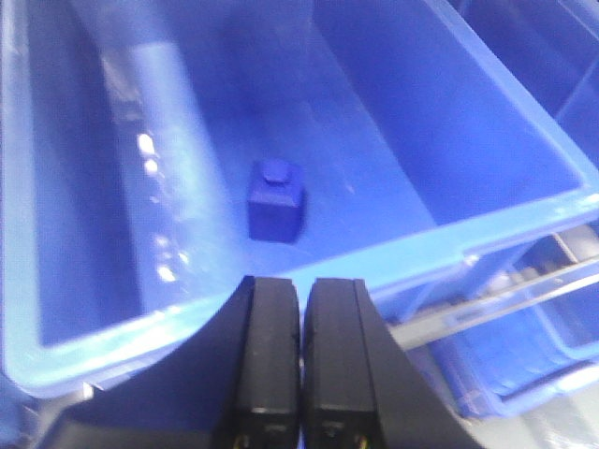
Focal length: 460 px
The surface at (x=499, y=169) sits 14.1 inches from the camera.
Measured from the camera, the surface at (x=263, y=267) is 16.8 inches away.
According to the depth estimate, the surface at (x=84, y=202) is 14.4 inches from the camera.
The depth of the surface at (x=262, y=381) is 3.2 inches.
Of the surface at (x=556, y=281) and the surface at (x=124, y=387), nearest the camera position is the surface at (x=124, y=387).
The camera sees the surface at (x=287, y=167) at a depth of 15.0 inches.
